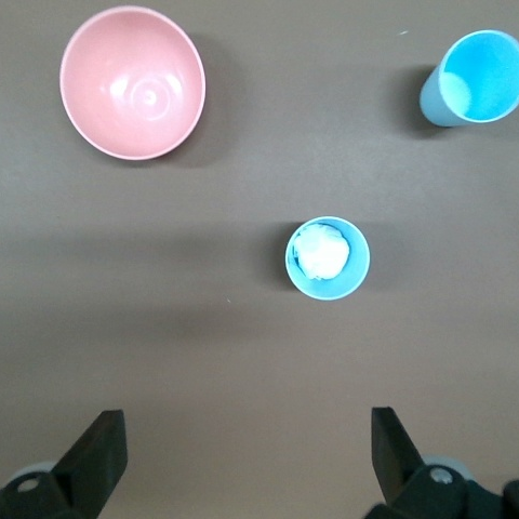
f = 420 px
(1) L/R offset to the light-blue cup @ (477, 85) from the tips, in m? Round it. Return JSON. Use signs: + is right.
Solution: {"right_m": 0.22}
